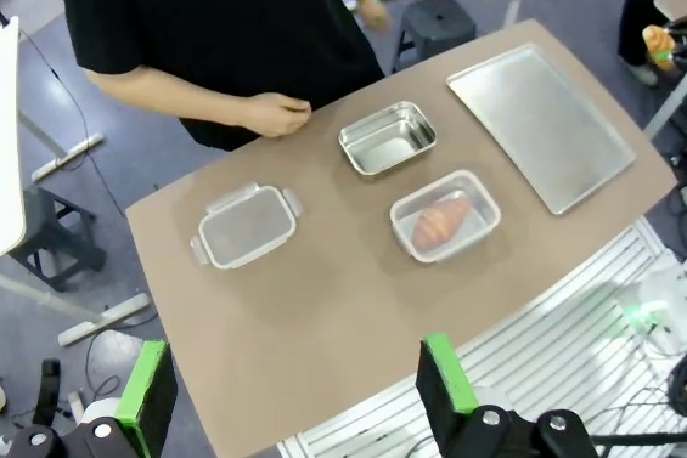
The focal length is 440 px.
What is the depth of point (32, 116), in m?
2.451
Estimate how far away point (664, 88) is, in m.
1.840
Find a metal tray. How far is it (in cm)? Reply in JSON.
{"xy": [544, 124], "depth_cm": 88.7}
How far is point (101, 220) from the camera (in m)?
2.042
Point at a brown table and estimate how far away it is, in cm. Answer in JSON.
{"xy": [310, 331], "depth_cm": 79.4}
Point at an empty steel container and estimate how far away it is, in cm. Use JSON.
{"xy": [386, 139], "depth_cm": 93.0}
